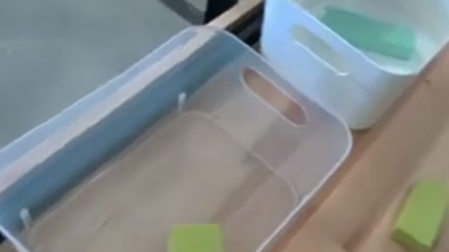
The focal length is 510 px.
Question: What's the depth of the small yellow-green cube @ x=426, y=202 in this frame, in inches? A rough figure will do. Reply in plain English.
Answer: The z-distance from the camera to the small yellow-green cube @ x=426, y=202 is 16 inches.

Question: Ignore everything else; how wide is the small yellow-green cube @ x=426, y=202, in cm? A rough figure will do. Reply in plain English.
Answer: To fit around the small yellow-green cube @ x=426, y=202, the fingers should spread 3 centimeters.

